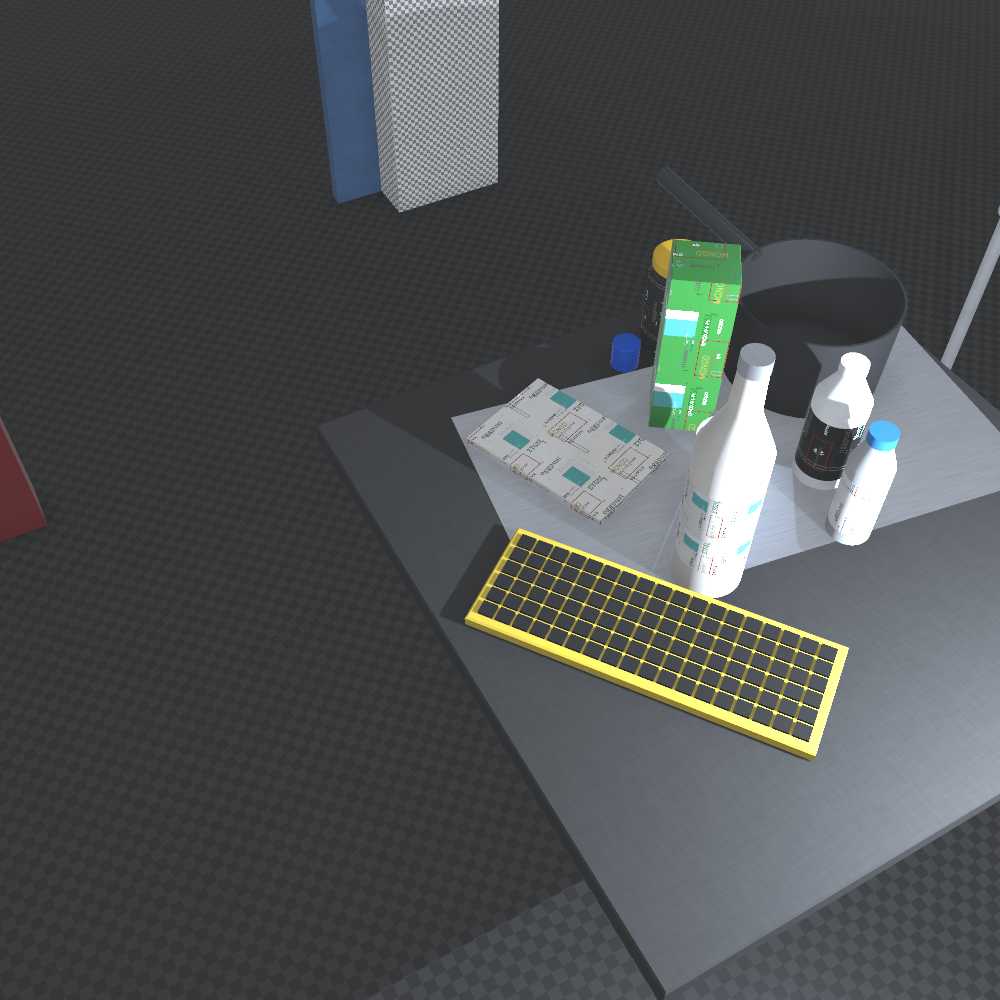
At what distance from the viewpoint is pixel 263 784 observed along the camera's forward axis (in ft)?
6.355

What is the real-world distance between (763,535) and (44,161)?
272.2cm

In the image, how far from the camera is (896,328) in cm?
125.7

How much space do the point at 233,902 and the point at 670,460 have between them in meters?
1.073

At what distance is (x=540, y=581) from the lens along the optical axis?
114.3cm

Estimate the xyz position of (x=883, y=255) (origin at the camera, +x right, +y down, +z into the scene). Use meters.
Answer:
(1.007, -0.642, 2.929)

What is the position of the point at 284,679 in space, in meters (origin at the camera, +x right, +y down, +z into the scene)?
(-0.401, 0.334, 2.075)

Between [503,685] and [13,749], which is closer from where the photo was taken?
[503,685]

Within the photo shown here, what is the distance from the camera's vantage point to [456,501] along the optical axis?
4.054 ft

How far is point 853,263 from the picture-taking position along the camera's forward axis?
136.4 centimetres

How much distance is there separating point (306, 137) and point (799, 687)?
8.776 ft

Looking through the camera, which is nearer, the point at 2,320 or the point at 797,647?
the point at 797,647

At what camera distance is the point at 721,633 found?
110.4cm

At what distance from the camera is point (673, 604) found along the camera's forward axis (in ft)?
3.706

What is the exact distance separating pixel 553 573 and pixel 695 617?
0.150 meters

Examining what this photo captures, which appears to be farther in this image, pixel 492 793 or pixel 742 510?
pixel 492 793

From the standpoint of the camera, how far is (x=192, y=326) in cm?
272.1

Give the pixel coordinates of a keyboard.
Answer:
(662, 641)
